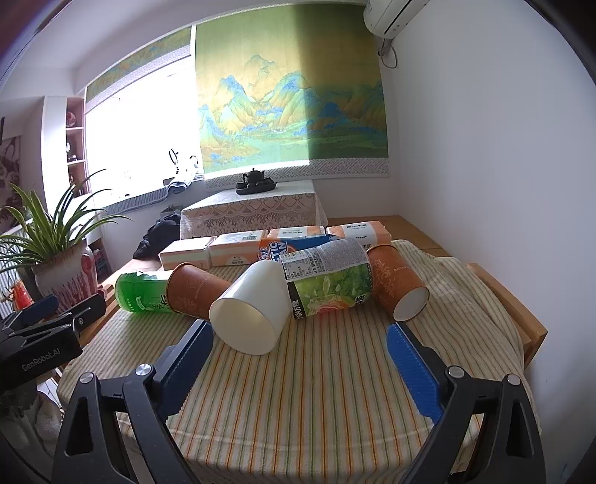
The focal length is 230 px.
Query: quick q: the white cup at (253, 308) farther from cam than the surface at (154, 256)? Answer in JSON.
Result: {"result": false}
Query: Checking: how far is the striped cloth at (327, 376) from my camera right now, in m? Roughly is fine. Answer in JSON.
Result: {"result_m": 0.20}
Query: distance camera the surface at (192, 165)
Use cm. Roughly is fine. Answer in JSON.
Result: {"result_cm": 224}
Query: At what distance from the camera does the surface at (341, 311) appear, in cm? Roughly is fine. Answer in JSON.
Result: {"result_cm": 28}
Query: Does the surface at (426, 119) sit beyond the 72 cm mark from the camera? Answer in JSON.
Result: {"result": true}
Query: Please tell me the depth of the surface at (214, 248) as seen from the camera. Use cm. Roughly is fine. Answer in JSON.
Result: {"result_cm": 42}
